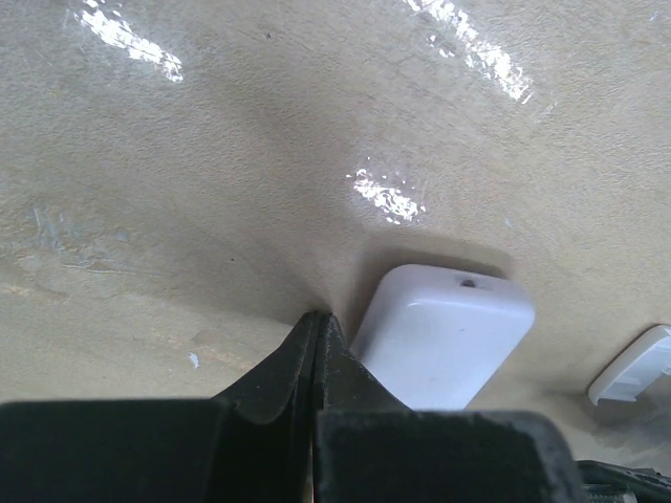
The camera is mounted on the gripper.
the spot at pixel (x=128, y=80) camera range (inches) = 3.8
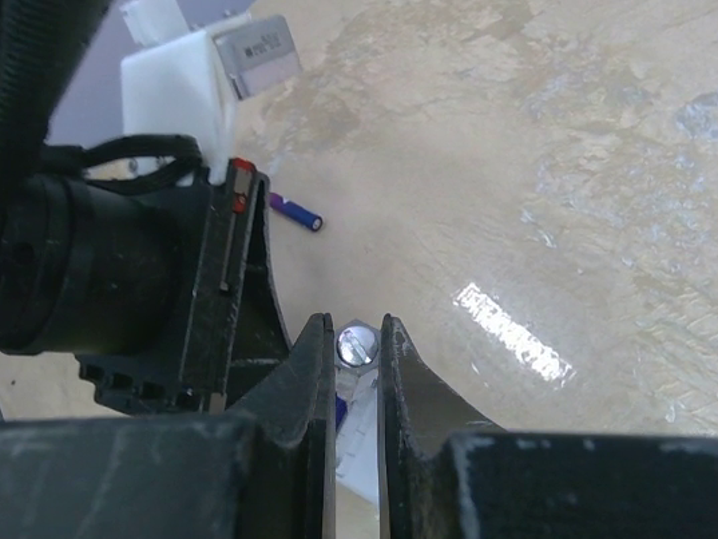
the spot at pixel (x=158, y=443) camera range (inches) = 1.3
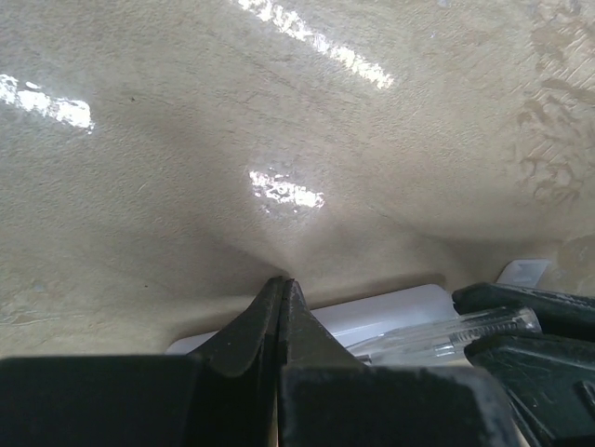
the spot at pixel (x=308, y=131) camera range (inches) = 4.8
